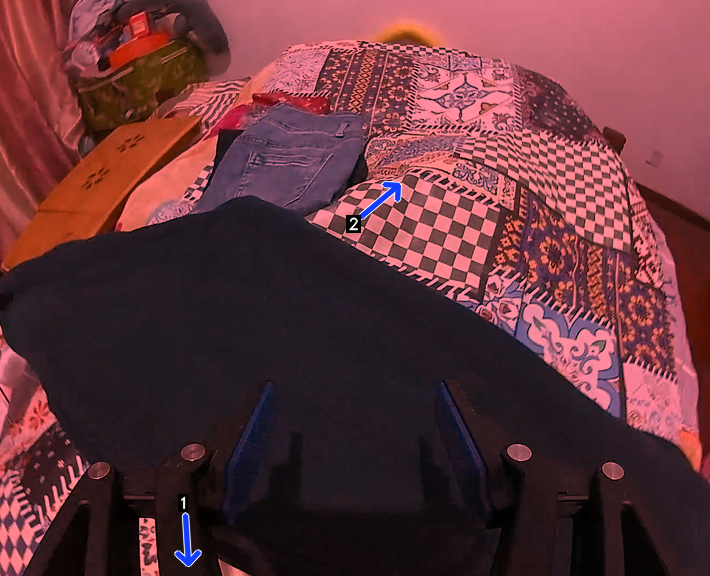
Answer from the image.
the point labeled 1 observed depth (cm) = 3.9
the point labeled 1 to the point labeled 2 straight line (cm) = 31.6
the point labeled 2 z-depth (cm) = 30.9
